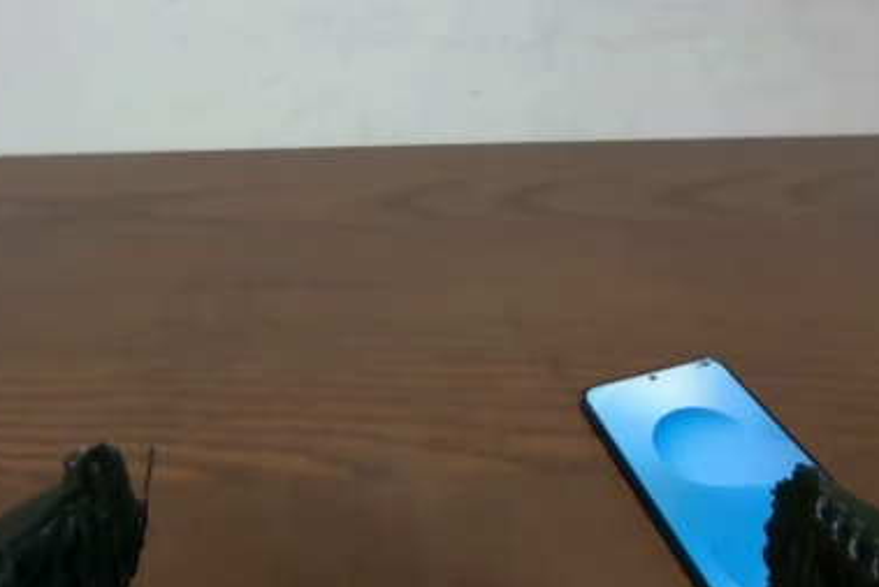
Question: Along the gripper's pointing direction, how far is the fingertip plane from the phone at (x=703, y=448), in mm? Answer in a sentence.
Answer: The approach depth from the fingertips to the phone at (x=703, y=448) is about 175 mm.

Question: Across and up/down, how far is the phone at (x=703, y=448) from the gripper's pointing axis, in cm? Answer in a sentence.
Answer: In the gripper's own frame, pointing the fingers straight at the phone at (x=703, y=448) calls for a shift of 10.5 cm to the right and 14.1 cm down.

